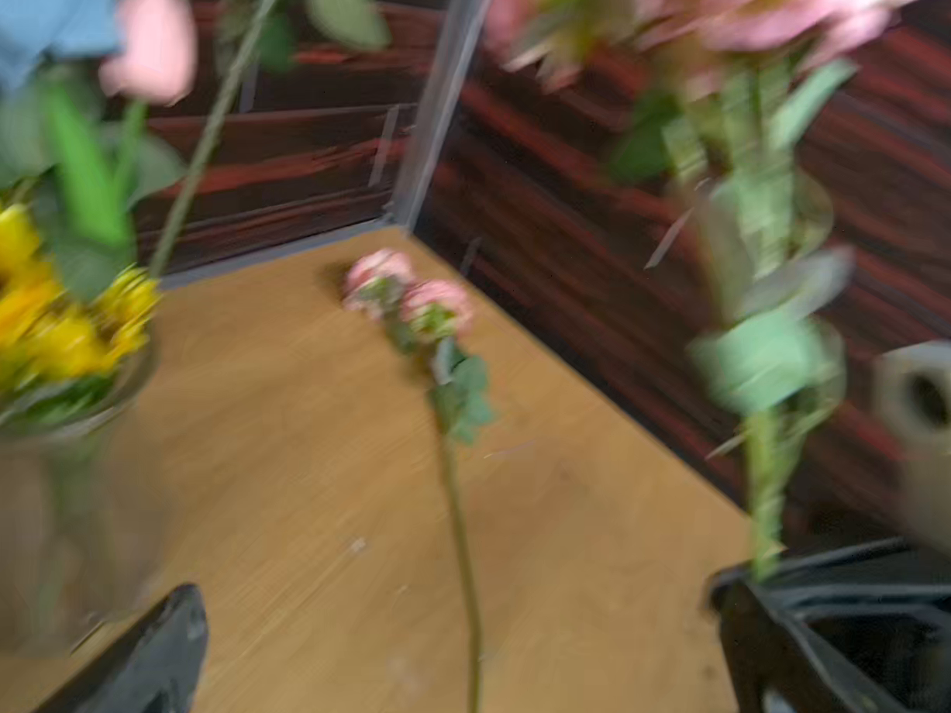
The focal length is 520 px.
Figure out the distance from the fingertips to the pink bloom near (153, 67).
22.4 cm
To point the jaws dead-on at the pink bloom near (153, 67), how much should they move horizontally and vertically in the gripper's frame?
left by 12.3 cm and up by 7.5 cm
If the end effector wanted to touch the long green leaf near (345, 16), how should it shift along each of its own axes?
left by 5.4 cm, up by 9.4 cm and forward by 23.4 cm
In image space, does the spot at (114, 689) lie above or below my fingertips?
below
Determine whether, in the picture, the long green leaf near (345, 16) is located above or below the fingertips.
above
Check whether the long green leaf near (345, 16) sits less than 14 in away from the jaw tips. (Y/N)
Y
